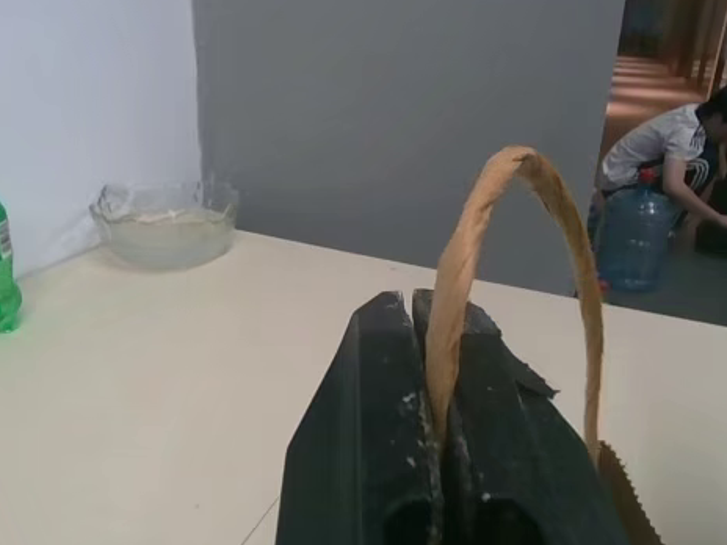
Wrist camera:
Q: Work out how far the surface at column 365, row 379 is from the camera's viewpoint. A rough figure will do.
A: Maybe 7 centimetres.
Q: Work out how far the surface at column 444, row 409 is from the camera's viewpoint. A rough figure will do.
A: Maybe 7 centimetres.
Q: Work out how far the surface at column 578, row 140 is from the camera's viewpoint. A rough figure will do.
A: Maybe 73 centimetres.
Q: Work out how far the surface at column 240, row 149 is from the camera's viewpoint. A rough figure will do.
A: Maybe 84 centimetres.
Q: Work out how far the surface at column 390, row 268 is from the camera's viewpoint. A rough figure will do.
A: Maybe 70 centimetres.
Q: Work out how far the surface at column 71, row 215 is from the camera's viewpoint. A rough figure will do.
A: Maybe 68 centimetres.
